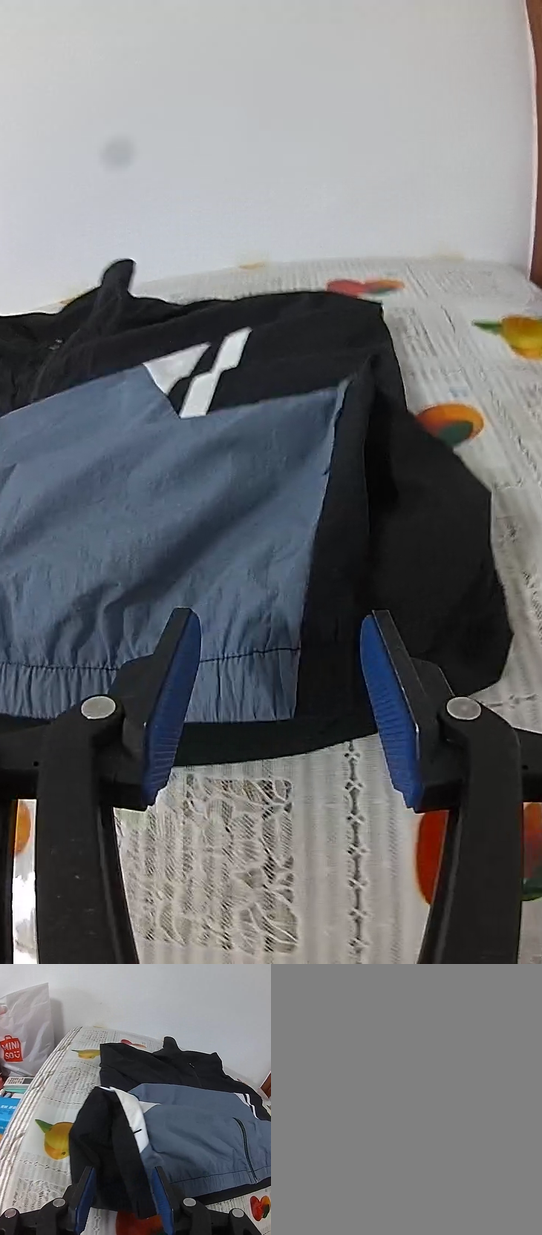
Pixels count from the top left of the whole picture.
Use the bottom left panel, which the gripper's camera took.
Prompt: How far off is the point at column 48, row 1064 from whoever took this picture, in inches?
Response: ~13.0 in

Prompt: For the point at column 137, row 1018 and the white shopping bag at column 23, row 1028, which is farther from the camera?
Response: the point at column 137, row 1018

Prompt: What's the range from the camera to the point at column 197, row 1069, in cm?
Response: ~49.4 cm

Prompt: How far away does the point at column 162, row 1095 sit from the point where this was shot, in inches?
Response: ~11.7 in

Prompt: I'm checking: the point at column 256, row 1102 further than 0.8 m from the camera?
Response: no

